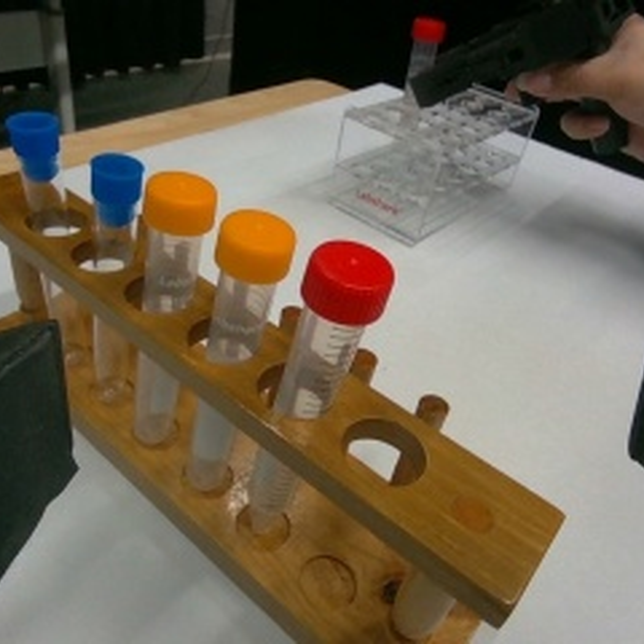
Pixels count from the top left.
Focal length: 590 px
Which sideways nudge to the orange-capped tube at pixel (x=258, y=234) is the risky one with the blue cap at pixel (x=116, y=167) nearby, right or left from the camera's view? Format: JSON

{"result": "left"}

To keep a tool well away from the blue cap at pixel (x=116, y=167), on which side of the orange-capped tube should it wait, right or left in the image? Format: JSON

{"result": "right"}

